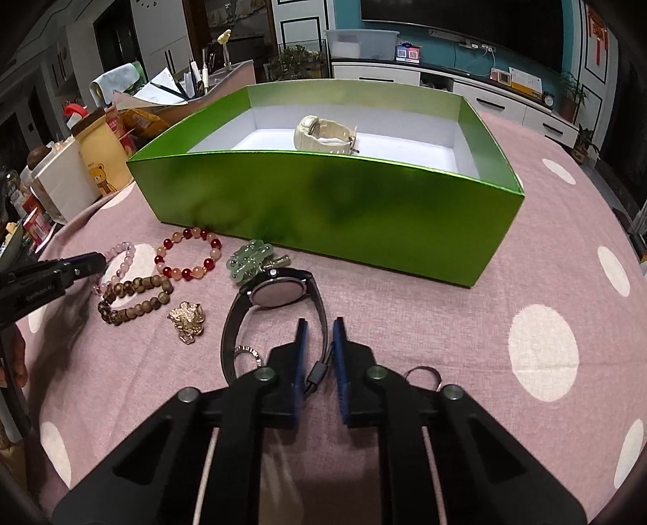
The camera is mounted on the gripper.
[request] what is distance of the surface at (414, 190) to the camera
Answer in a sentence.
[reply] The camera is 4.0 inches from the surface at (414, 190).
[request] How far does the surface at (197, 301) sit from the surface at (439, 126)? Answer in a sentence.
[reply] The distance is about 11.8 inches.
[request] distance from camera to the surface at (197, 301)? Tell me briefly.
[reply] 5.9 inches from the camera.
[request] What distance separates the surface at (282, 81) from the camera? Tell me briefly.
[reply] Maybe 9.9 inches.
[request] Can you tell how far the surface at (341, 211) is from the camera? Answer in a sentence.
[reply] It's roughly 5.0 inches from the lens.
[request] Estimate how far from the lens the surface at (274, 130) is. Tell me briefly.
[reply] Close to 12.2 inches.
